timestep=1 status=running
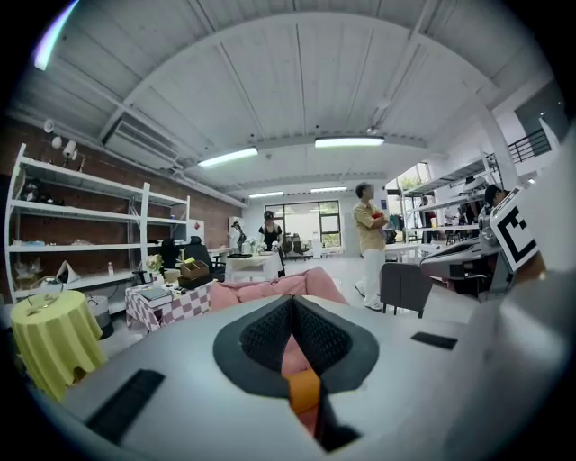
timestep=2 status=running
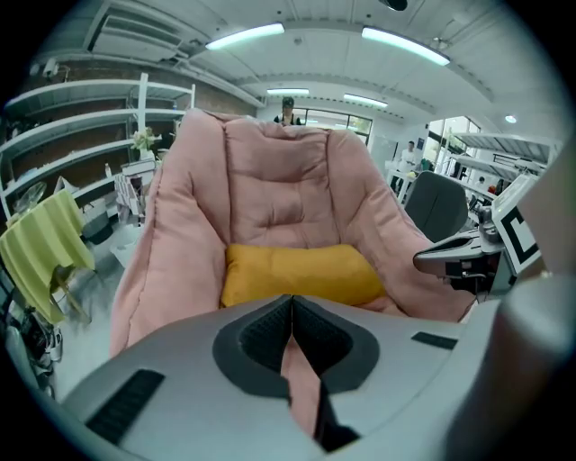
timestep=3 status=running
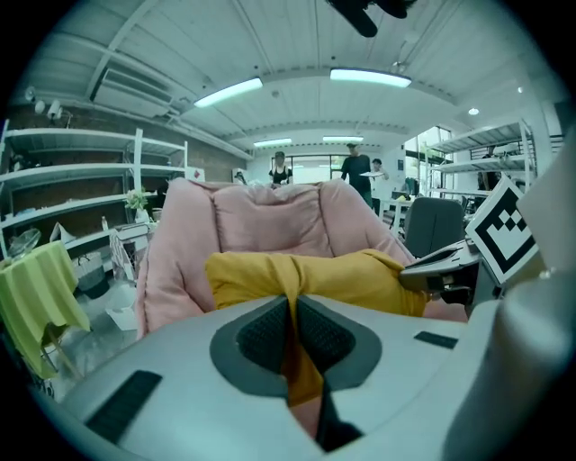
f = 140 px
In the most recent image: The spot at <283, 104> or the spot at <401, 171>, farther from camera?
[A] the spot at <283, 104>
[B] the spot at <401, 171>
[B]
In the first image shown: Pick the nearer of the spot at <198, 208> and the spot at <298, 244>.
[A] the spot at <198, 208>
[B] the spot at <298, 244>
[A]
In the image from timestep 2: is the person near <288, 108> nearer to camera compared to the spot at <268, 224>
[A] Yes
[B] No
[B]
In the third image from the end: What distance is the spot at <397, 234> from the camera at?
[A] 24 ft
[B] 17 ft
[B]
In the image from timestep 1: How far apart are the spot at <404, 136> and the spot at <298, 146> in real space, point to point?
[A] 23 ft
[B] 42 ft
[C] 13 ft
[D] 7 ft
[D]
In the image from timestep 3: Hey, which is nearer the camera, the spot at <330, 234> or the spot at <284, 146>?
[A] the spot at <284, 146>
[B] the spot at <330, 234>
[B]
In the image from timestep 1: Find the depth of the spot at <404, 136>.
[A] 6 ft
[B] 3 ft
[A]
